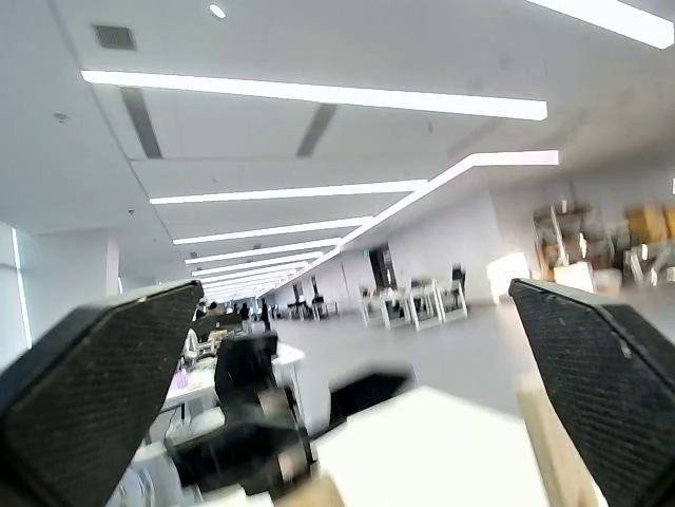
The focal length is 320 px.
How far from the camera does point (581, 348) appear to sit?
2.65 inches

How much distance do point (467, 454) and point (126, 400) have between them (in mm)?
665

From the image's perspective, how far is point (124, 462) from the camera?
63 millimetres

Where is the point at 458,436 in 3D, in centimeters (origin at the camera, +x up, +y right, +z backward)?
(-34.3, 21.9, -65.8)

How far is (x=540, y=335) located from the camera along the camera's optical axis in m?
0.082

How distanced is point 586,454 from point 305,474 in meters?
0.240

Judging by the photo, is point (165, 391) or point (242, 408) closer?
point (165, 391)

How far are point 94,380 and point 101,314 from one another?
12 mm

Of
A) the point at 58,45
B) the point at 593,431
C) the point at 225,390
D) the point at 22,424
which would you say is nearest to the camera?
the point at 22,424

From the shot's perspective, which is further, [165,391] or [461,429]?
[461,429]

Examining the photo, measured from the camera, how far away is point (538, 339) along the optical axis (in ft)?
0.273

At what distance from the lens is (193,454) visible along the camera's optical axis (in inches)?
7.78

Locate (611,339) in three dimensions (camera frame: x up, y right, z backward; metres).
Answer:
(-0.013, 0.049, -0.060)

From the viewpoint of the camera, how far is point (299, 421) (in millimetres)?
227

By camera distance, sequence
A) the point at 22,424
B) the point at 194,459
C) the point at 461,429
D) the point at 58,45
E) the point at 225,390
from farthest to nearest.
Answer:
the point at 58,45 → the point at 461,429 → the point at 225,390 → the point at 194,459 → the point at 22,424

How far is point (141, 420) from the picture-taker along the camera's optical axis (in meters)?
0.068

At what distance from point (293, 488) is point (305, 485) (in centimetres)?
1.0

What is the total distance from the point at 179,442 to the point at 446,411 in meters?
0.719

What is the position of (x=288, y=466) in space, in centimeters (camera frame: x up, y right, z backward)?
(-14.4, -4.6, -23.4)

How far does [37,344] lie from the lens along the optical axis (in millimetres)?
54

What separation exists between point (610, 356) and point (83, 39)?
2594mm

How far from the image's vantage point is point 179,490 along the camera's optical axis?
20.1 cm
